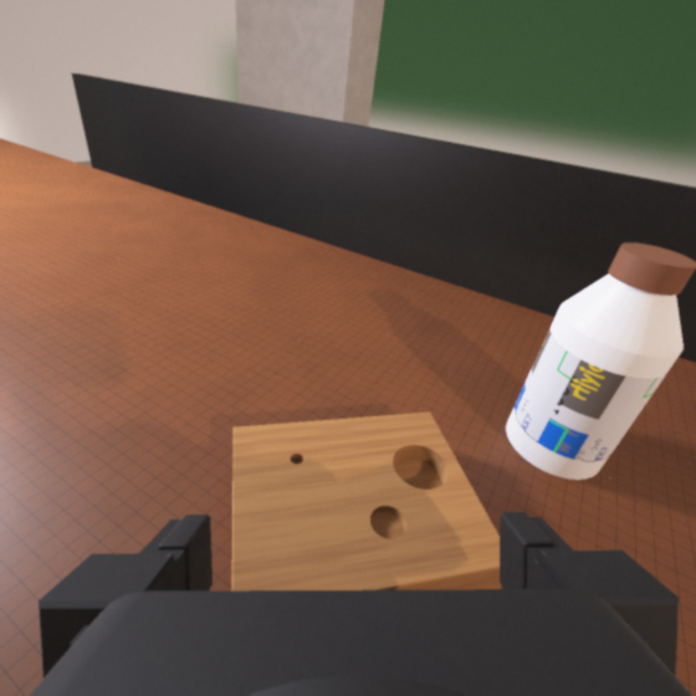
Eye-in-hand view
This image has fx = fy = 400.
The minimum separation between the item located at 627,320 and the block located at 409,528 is 0.056 m.
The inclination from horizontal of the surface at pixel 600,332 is 58°.
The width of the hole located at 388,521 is 0.015 m.
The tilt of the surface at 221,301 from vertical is 90°.
